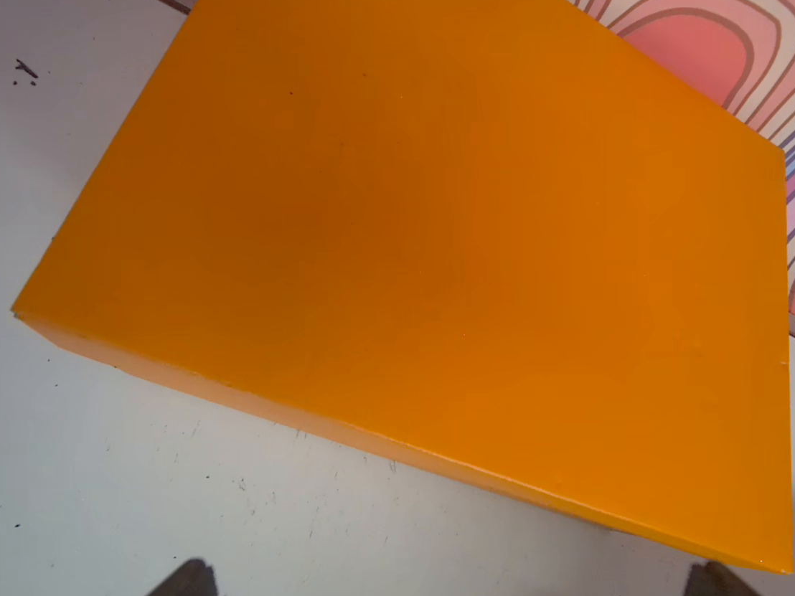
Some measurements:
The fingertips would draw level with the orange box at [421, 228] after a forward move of 13.8 centimeters.
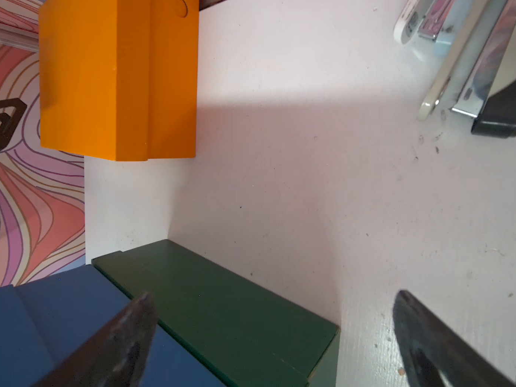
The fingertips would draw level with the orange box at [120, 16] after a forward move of 28.5 centimeters.
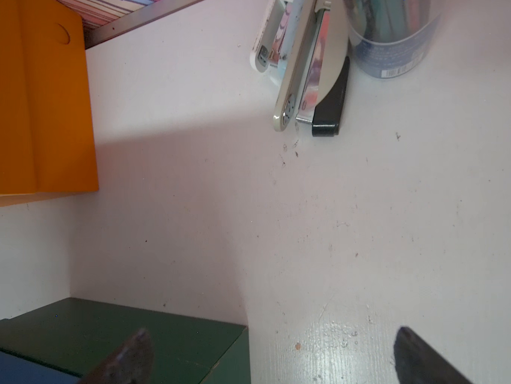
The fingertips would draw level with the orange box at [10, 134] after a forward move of 23.3 centimeters.
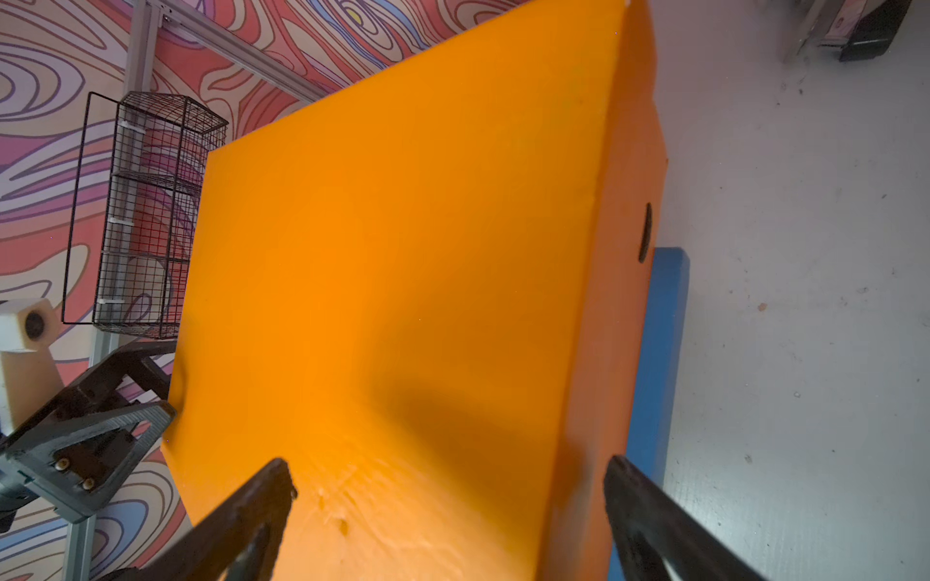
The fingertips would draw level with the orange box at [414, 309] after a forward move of 3.7 centimeters.
